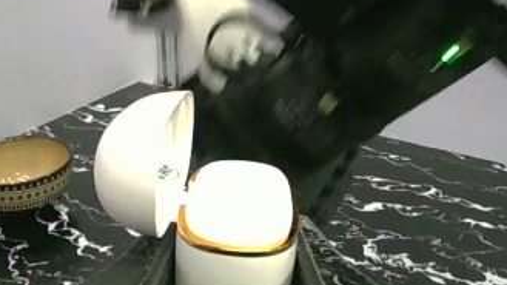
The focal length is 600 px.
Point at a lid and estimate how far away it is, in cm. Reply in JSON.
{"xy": [144, 147], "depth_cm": 11.6}
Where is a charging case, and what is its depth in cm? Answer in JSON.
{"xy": [233, 208], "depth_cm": 11.3}
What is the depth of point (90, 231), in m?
0.60
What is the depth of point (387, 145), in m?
0.79
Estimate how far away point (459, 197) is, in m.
0.67
